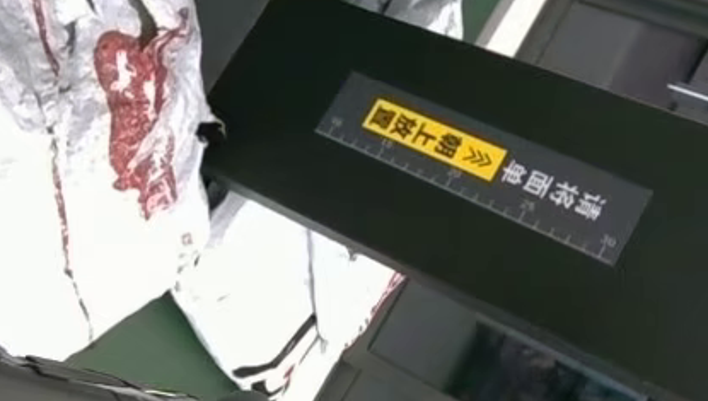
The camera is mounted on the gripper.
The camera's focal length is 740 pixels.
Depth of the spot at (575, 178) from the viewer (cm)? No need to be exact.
41 cm
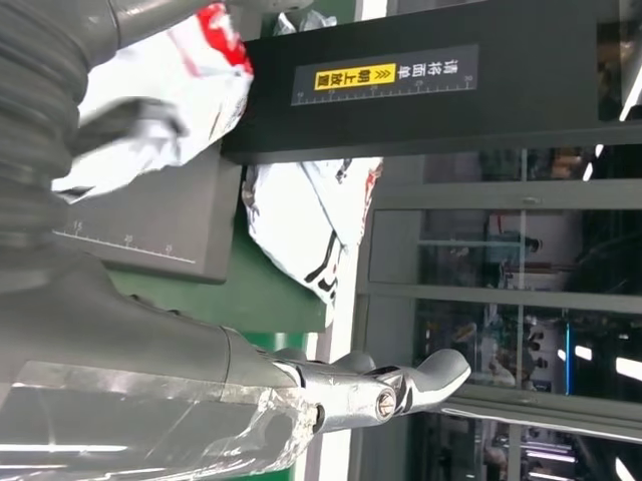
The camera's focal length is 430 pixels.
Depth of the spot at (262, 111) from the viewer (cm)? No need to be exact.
50 cm
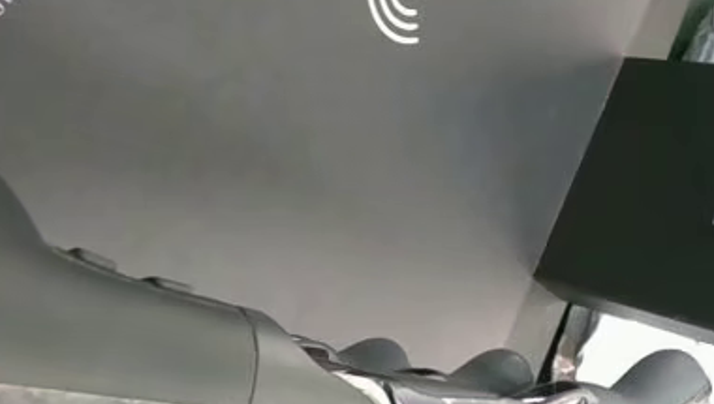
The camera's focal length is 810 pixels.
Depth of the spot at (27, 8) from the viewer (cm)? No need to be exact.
26 cm
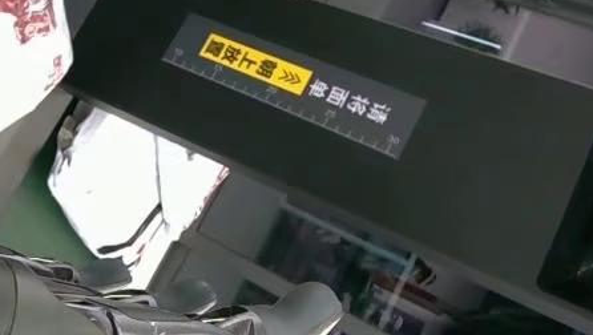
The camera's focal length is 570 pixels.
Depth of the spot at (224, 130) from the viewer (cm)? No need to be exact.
43 cm
